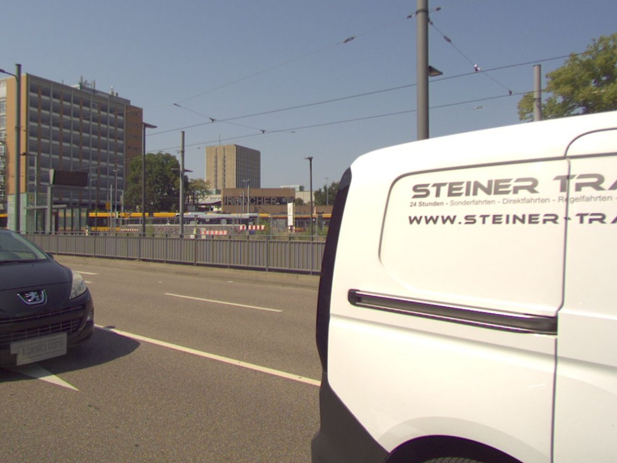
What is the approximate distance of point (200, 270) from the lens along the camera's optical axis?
14.8 metres

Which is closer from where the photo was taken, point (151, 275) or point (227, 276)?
point (227, 276)

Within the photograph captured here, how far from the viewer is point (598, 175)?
1.63 meters

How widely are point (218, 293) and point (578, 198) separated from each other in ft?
32.3

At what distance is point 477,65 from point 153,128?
1662 centimetres

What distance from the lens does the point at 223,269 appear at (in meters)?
14.5

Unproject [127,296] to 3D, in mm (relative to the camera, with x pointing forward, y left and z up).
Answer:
(9914, 3651, -1279)

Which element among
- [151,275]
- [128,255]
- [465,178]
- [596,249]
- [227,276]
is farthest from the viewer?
[128,255]

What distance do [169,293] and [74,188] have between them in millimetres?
13431

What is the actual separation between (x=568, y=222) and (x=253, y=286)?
11.4 meters

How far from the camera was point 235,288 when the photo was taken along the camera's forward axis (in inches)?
474

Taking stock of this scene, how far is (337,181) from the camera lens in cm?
221

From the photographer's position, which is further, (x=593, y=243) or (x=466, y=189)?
(x=466, y=189)

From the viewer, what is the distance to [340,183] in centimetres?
217

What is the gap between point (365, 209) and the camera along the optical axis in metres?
2.07

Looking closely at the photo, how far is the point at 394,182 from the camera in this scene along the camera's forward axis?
2053 millimetres

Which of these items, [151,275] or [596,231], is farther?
[151,275]

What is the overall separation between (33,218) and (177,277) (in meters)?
34.8

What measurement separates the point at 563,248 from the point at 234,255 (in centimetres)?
1290

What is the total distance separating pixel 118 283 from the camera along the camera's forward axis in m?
12.4

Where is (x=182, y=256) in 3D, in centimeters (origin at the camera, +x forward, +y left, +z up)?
(1535, 391, -76)

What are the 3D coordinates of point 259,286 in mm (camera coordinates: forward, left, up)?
(12748, 1272, -1342)

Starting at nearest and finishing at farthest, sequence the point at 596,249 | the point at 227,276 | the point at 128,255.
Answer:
the point at 596,249
the point at 227,276
the point at 128,255
